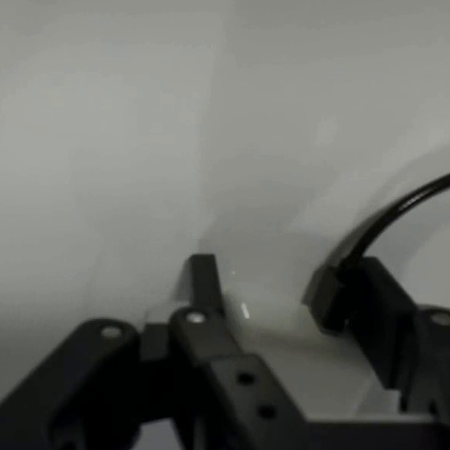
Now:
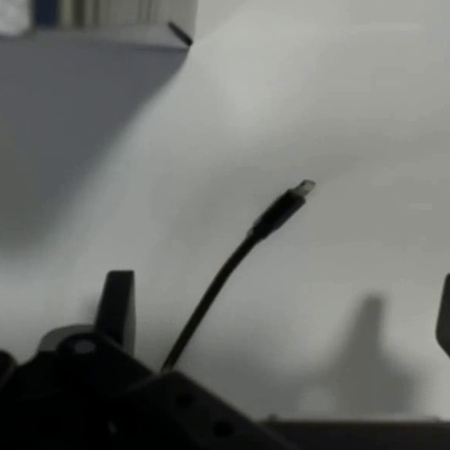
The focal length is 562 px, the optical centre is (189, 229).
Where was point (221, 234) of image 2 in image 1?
out of view
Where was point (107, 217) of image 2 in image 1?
out of view
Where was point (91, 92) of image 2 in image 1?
out of view
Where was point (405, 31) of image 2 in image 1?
out of view
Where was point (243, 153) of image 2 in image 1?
out of view
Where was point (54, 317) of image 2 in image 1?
out of view
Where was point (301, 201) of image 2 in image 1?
out of view
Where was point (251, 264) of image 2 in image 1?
out of view
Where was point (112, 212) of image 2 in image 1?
out of view
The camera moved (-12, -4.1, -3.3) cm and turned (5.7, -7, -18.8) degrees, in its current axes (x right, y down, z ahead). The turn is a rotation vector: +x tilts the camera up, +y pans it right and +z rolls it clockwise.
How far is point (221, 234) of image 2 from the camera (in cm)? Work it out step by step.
Same point in image 1: out of view, so can't triangulate
Depth by eye ≈ 20.5 cm
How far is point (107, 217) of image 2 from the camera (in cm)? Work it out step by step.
Same point in image 1: out of view, so can't triangulate
Depth by eye ≈ 21.0 cm
